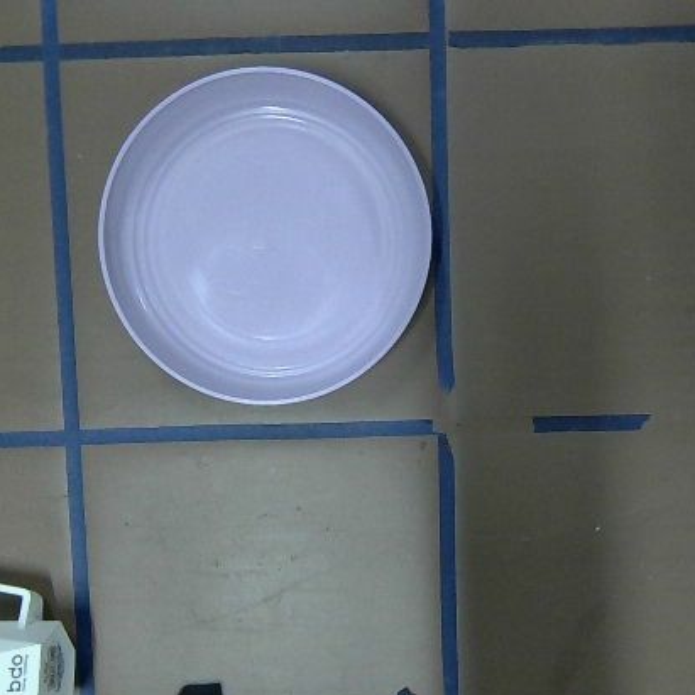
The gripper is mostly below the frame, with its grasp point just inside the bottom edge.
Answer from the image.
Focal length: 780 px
How far must the jaws travel forward to reach the level of the plate at x=264, y=232 in centimetres? Return JSON.
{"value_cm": 34.4}
What's the left-right separation from the fingertips to the plate at x=264, y=232 in centimetres? Return JSON. Use signs: + is right.
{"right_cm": -10.2}
Which way, up or down in its own camera frame, should the end effector shift to point directly at the plate at x=264, y=232? Return JSON.
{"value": "up"}
